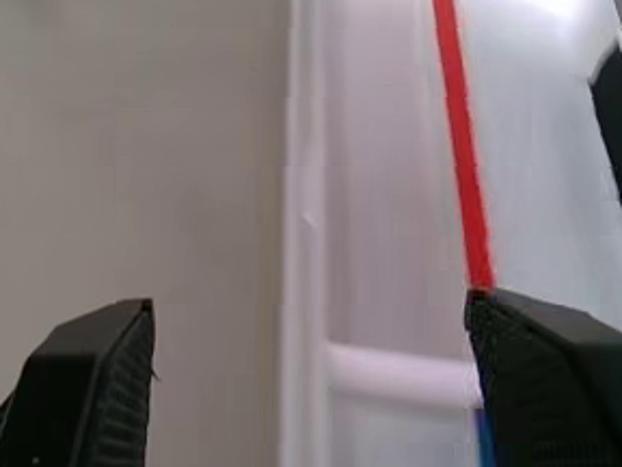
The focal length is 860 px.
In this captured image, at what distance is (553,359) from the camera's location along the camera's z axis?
7.7cm

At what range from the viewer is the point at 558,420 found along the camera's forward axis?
0.076 meters

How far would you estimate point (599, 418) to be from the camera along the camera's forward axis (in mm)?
69

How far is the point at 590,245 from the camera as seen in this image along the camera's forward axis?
0.218 m

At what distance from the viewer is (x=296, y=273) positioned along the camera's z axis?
17.9 centimetres

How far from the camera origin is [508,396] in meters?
0.090

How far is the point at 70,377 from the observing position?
0.072m
